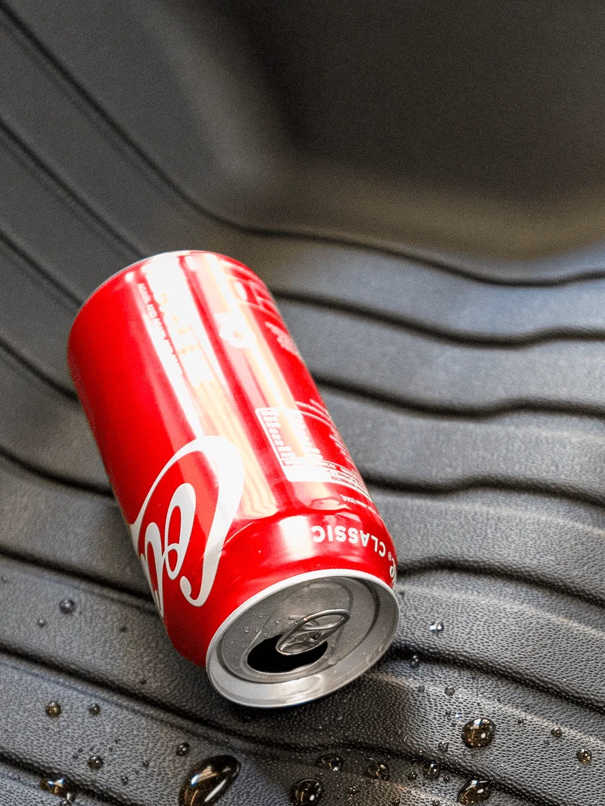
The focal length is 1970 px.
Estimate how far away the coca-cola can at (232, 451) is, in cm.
50.8
